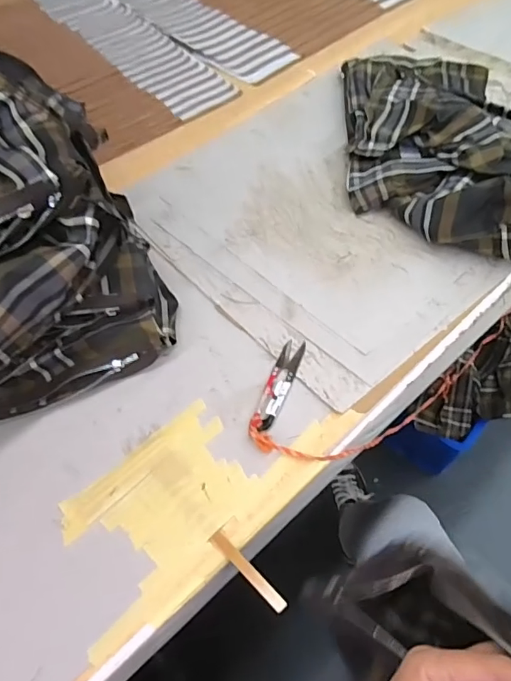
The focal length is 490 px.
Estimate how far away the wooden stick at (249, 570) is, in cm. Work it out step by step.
Edge pixels: (213, 534), (284, 611)
Actual size ≈ 8.3 cm
Size in pixels = √((284 - 213)² + (611 - 534)²) = 105 px
Depth = focal length × actual size / size in pixels = 490 × 8.3 / 105 = 38.7 cm
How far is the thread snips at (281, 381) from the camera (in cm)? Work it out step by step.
Edge pixels: (303, 342), (263, 432)
Actual size ≈ 9.5 cm
Size in pixels = √((303 - 263)² + (432 - 342)²) = 98 px
Depth = focal length × actual size / size in pixels = 490 × 9.5 / 98 = 47.5 cm
